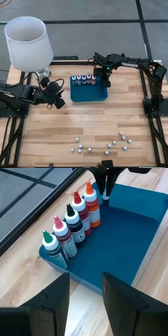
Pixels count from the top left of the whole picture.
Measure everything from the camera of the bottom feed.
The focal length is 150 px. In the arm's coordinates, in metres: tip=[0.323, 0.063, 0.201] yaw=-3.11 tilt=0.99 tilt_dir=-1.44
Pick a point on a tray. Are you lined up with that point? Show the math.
Tray: at (128, 242)
Where the gripper would land if lowered vertically: (96, 329)
Gap right in the picture ≈ 0.093 m
Gap up in the picture ≈ 0.180 m
Picture right, in the arm's axes = (cos(yaw), sin(yaw)) = (cos(-3.11), sin(-3.11)) = (-1.000, -0.032)
Picture up, in the arm's axes = (-sin(yaw), cos(yaw)) = (0.032, -1.000)
Move = gap right × picture right + gap up × picture up = 0.093 × (-1.000, -0.032) + 0.180 × (0.032, -1.000) = (-0.087, -0.183) m
New position = tip + move = (0.323, 0.063) + (-0.087, -0.183) = (0.236, -0.120) m
Distance to move = √((-0.087)² + (-0.183)²) = 0.203 m
Lined up (within 0.02 m)? 0.203 ≥ 0.02, so no
